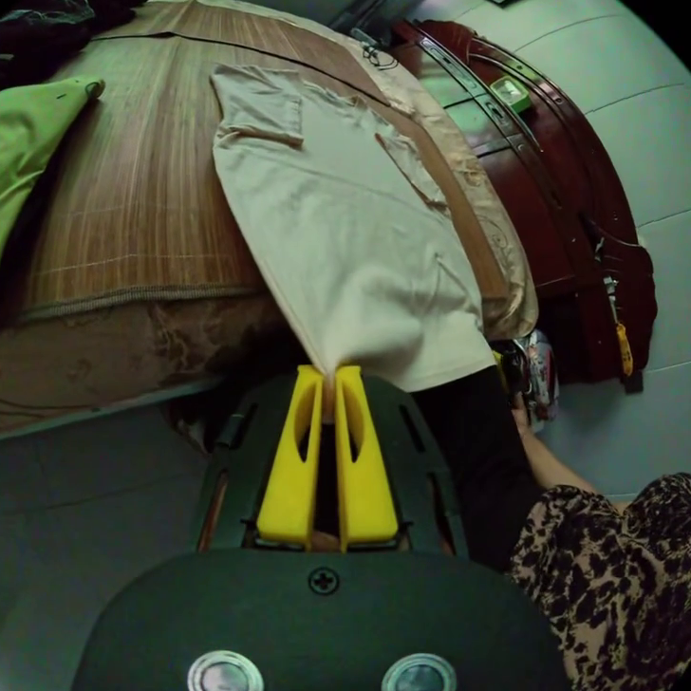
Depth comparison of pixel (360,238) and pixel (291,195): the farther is pixel (360,238).
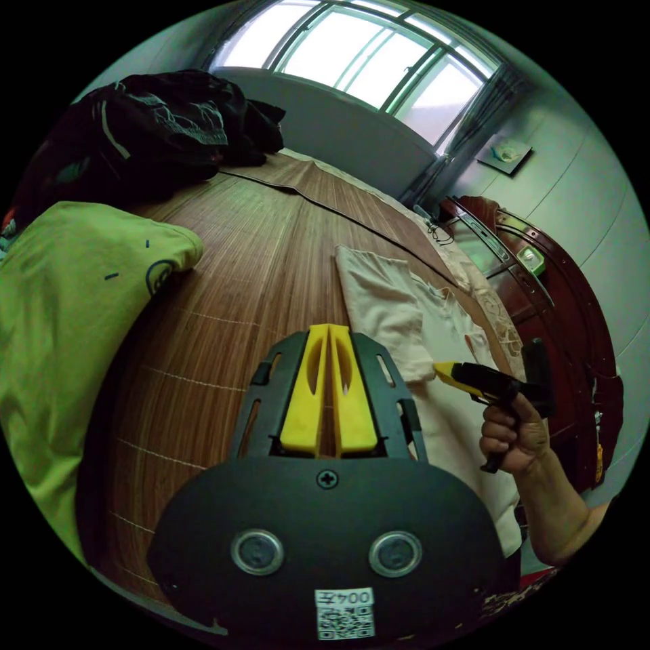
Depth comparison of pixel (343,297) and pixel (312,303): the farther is pixel (343,297).
